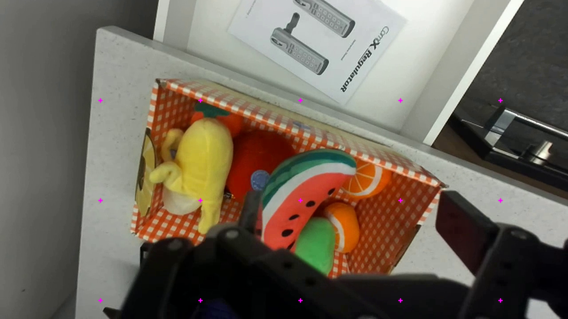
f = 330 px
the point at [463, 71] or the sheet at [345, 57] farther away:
The sheet at [345, 57]
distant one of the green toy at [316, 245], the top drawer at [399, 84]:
The top drawer
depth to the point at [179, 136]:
31.8cm
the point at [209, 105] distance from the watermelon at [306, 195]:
13.7cm
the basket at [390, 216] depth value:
33.9cm
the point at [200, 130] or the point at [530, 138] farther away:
The point at [530, 138]
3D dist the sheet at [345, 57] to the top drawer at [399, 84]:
9.3cm
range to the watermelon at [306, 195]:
26.7cm
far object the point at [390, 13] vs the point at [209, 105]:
The point at [390, 13]
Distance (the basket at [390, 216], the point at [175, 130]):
23.5cm
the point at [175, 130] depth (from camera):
31.7cm
